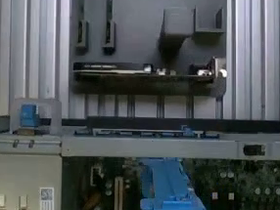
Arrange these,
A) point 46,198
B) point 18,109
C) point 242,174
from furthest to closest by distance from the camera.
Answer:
point 242,174
point 18,109
point 46,198

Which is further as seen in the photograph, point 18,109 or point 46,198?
point 18,109

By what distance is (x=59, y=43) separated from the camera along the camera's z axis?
0.516m

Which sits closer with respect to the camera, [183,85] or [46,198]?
[46,198]

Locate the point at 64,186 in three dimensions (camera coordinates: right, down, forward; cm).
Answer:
(-7.0, 7.5, 35.8)

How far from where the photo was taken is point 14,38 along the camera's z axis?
1.698 feet

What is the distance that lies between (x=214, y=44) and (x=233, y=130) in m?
0.116

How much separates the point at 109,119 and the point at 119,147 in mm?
159

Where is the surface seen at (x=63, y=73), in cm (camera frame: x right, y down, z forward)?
(-10.2, -4.2, 51.5)

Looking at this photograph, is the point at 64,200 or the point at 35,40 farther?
the point at 35,40

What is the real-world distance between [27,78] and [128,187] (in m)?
0.197

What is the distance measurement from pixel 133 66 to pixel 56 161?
0.147 meters

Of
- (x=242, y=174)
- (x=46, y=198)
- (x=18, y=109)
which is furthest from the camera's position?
(x=242, y=174)

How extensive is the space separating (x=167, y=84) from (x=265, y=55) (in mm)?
138

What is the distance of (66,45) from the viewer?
51.5cm

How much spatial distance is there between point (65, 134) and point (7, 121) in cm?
5.9

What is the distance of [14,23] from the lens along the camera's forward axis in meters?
0.518

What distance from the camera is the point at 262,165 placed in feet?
1.619

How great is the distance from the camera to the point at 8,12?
0.518 m

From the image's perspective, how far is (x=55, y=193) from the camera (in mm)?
349

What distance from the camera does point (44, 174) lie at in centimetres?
34.9

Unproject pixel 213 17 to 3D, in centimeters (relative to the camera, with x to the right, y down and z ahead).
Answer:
(9.8, -11.7, 50.7)

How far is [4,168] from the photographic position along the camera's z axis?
0.349 meters
